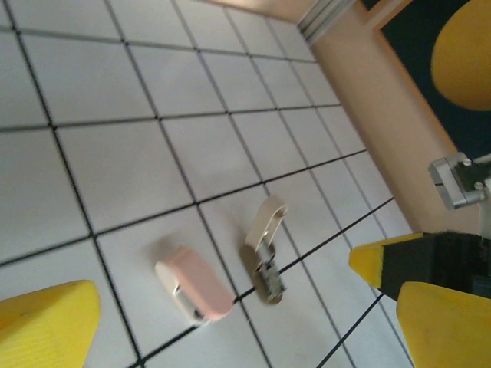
> Q: lateral offset of the pink stapler at (x=195, y=287) from the end effector's fingertips. Use millimetres.
Something like 39 millimetres left.
> How far does the arm still need to advance before the fingertips are even with the pink stapler at (x=195, y=287) in millimetres?
Something like 101 millimetres.
